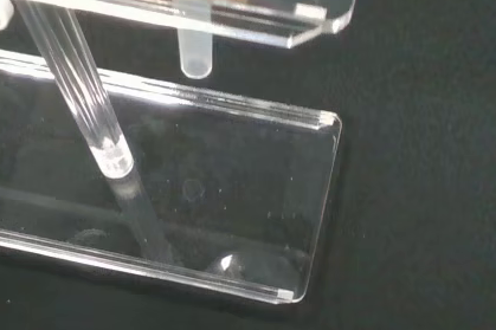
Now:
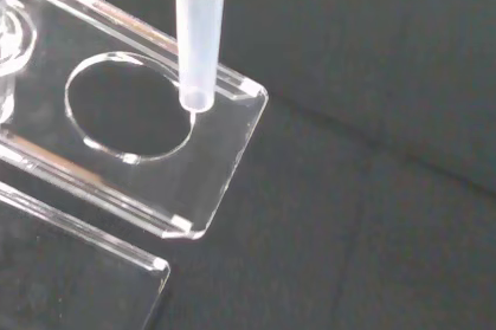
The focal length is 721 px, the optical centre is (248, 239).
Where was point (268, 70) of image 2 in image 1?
out of view
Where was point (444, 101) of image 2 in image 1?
out of view
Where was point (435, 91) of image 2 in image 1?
out of view
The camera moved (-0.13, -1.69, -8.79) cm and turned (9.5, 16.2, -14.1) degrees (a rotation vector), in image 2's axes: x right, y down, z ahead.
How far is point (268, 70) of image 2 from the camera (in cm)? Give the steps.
Match in image 1: out of view, so can't triangulate
Depth by eye ≈ 55.1 cm
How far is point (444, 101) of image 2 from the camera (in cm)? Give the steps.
Match in image 1: out of view, so can't triangulate
Depth by eye ≈ 60.4 cm
